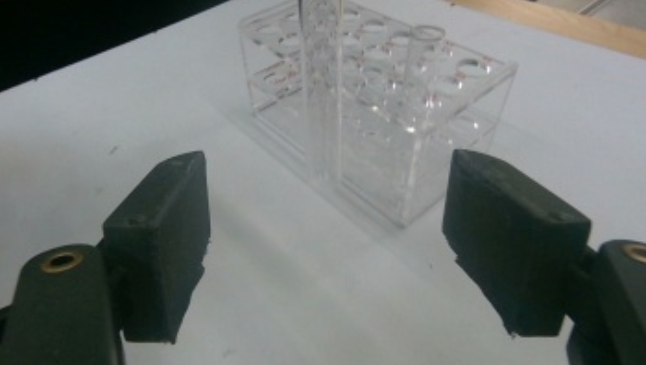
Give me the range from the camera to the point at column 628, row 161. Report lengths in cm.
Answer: About 26.8 centimetres
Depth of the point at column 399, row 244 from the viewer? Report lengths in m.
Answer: About 0.228 metres
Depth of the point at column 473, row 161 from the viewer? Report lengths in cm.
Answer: About 9.8 centimetres
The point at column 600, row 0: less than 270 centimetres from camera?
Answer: Yes
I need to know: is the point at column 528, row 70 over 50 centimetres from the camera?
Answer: No
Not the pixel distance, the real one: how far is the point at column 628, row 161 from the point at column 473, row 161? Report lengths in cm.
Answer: About 23.4 centimetres
